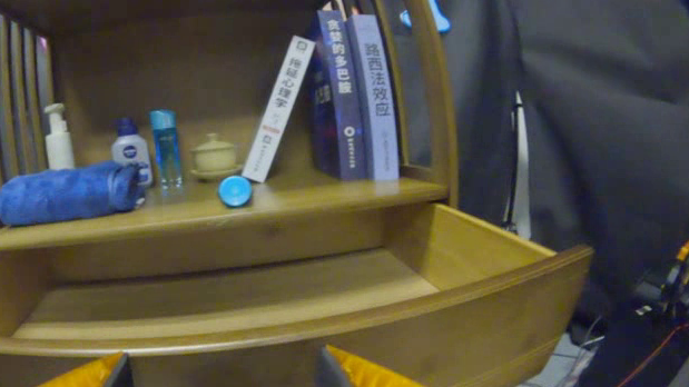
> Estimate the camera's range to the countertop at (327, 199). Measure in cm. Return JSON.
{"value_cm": 36.8}
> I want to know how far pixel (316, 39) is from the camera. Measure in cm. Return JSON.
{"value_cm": 48.8}
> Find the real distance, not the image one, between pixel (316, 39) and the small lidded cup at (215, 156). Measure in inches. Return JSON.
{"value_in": 10.2}
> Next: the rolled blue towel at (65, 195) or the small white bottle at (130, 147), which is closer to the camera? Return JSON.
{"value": "rolled blue towel"}
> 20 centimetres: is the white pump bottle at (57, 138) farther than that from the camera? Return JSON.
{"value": true}
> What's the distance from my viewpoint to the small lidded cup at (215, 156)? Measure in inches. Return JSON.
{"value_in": 21.1}
